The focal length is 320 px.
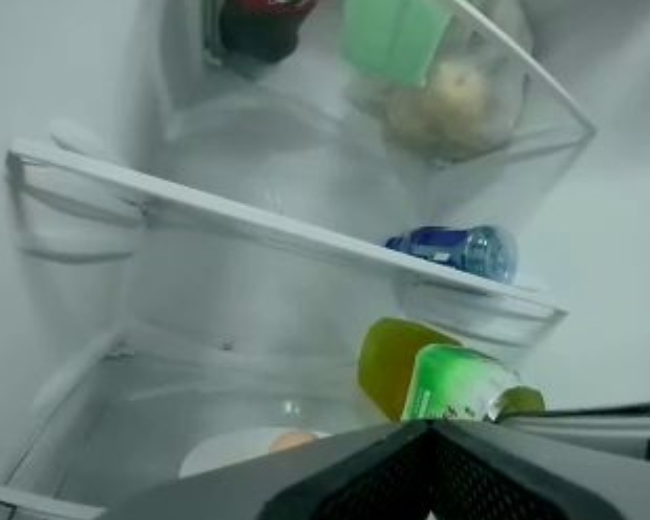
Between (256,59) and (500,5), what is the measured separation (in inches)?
12.17

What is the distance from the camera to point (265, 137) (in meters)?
0.42

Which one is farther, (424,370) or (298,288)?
(298,288)

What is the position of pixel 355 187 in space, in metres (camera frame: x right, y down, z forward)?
(0.041, -0.105, 0.459)

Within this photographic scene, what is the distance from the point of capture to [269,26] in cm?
30.1

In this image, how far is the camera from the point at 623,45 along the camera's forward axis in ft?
0.68

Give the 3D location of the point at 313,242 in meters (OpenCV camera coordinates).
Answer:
(-0.006, -0.009, 0.165)

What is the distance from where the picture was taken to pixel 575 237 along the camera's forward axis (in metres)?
0.24

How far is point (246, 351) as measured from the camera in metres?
0.42

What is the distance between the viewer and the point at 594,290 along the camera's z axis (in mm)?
214

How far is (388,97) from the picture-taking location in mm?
403

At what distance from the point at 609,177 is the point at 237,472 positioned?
0.35 m

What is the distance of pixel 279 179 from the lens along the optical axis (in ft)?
1.41

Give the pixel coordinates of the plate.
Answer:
[225,458]

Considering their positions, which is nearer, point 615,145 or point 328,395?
point 615,145

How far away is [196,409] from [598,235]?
1.634 feet

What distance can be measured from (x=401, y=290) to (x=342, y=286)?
0.321ft

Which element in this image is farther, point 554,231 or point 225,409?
point 225,409
